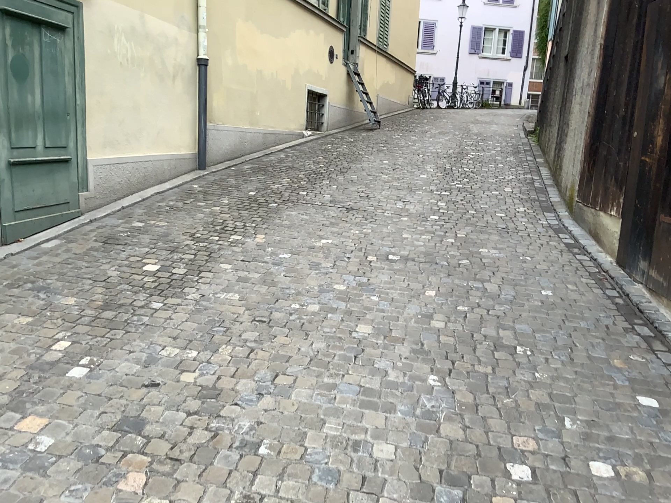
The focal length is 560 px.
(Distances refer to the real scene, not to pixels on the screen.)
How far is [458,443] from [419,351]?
0.81m

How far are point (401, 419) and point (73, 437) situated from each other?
1.39 metres

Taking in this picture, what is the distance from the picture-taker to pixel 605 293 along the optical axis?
4.23 metres

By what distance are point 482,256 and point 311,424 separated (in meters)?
2.82

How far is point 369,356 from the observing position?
121 inches

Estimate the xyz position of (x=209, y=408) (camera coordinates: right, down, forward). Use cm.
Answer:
(-54, 71, 251)

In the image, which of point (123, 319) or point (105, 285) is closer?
point (123, 319)

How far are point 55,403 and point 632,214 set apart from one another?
13.7 feet

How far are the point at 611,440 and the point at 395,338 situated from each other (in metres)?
1.23

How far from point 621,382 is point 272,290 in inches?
85.8

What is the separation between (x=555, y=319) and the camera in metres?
3.69

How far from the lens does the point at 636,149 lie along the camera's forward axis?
438 centimetres

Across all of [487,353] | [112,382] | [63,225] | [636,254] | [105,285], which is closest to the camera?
[112,382]

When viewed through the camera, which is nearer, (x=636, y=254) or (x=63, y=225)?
(x=636, y=254)

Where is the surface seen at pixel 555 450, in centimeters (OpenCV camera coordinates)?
(96, 85, 237)

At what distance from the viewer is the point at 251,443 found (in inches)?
90.9

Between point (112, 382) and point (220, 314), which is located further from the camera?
point (220, 314)

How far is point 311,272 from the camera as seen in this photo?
423 centimetres

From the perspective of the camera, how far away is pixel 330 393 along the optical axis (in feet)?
8.84

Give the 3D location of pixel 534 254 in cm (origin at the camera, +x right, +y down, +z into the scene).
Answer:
(183, 2, 499)

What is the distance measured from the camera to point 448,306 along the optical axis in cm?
379

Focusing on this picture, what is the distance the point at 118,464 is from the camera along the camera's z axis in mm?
2131

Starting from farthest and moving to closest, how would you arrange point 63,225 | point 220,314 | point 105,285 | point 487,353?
point 63,225, point 105,285, point 220,314, point 487,353
